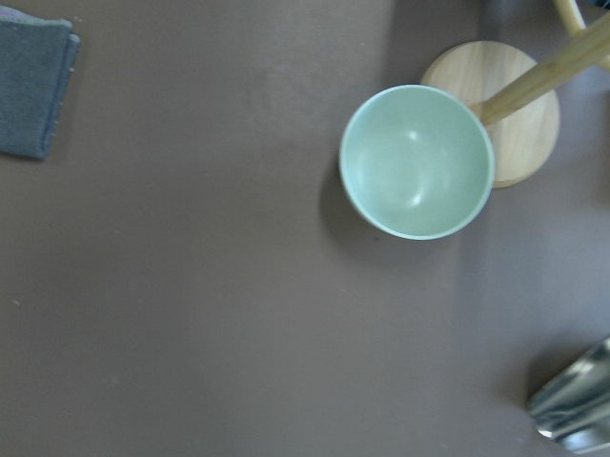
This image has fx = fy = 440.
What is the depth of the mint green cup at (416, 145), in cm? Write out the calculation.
True span ≈ 13.2 cm
Opposite edges: (416, 86), (416, 239)
Apparent span = 239 - 86 = 153 px
Distance from the camera = focal length · true span / apparent span = 440 · 13.2 / 153 = 38.0 cm
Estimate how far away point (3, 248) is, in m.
0.369
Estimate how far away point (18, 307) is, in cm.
36.5
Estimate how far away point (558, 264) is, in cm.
44.0
